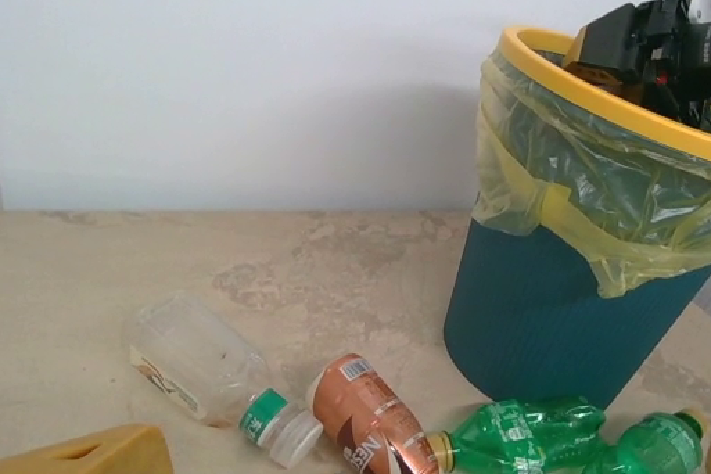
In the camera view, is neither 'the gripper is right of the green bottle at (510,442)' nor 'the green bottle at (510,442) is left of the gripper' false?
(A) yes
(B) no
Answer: (B)
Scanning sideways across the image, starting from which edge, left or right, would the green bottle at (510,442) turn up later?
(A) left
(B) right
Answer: (A)
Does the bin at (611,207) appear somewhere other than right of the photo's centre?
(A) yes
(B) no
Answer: (B)
